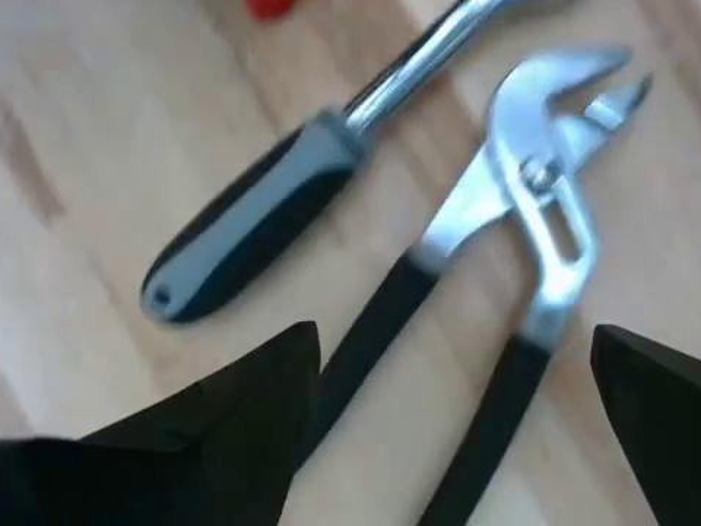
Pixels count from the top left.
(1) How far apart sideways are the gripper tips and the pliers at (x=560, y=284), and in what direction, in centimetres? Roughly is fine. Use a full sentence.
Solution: For the fingers to line up with the pliers at (x=560, y=284), the hand should shift 3 cm right.
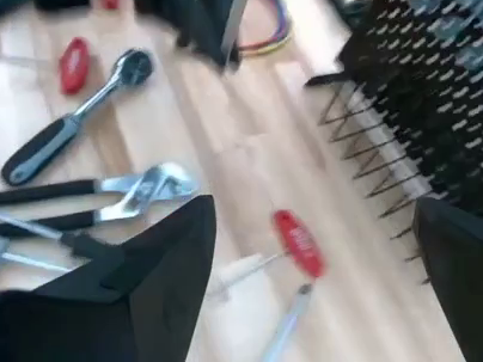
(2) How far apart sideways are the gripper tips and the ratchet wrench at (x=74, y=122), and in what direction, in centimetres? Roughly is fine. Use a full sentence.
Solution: For the fingers to line up with the ratchet wrench at (x=74, y=122), the hand should shift 21 cm left.
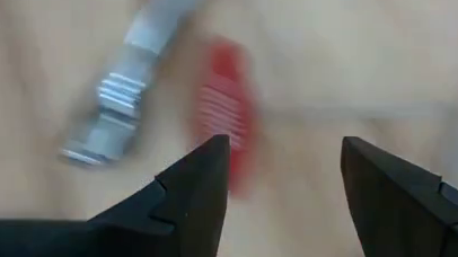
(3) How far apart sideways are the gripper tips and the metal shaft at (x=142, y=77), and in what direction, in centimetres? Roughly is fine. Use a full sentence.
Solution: For the fingers to line up with the metal shaft at (x=142, y=77), the hand should shift 7 cm left.
